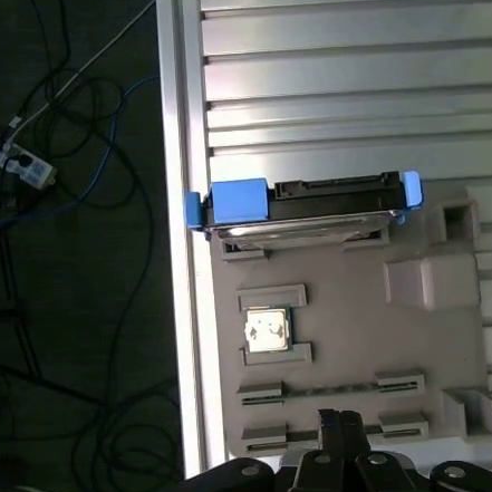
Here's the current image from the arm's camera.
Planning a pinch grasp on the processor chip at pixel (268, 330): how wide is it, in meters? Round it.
0.04 meters.
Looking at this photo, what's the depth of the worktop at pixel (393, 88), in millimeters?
374 millimeters.
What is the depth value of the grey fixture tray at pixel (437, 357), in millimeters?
361 millimeters.
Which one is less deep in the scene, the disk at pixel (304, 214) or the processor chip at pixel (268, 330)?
The disk.
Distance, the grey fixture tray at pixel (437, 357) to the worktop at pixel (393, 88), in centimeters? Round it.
23 centimeters.
